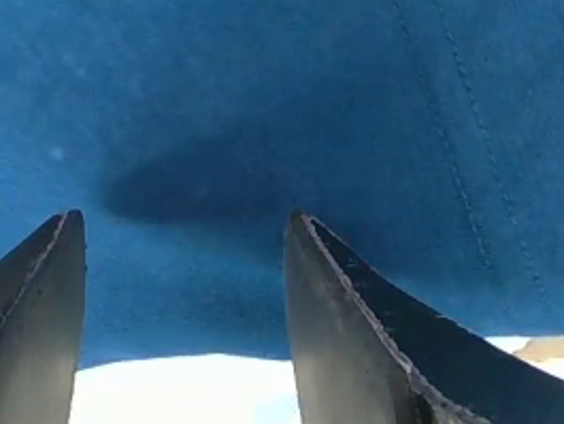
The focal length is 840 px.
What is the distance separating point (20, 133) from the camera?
0.16m

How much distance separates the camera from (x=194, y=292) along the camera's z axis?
0.18 m

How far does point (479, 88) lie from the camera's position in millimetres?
142

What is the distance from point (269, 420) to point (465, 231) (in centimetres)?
7.2

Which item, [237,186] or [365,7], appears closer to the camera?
[365,7]

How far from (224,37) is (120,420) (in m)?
0.11

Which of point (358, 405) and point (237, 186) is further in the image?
point (237, 186)

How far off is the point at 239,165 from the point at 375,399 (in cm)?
8.2

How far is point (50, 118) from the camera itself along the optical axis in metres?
0.15

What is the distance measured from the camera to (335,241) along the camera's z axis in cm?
13.1

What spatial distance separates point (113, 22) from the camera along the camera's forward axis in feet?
0.47

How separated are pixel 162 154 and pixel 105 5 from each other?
0.102ft

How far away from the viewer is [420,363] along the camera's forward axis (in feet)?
0.28

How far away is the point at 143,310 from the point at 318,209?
4.5 cm

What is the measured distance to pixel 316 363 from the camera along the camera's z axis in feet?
0.38

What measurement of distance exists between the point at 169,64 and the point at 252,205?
0.107 ft

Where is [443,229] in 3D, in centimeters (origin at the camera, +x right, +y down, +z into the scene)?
(2.9, 0.3, 15.8)

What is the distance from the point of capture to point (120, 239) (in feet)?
0.56

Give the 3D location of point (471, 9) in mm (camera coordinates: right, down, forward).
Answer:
(30, -32, 135)

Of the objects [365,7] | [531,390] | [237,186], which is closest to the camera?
[531,390]

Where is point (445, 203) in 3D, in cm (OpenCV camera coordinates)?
(2.9, -0.2, 15.5)

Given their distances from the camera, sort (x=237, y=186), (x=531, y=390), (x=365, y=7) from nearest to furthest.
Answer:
(x=531, y=390) < (x=365, y=7) < (x=237, y=186)
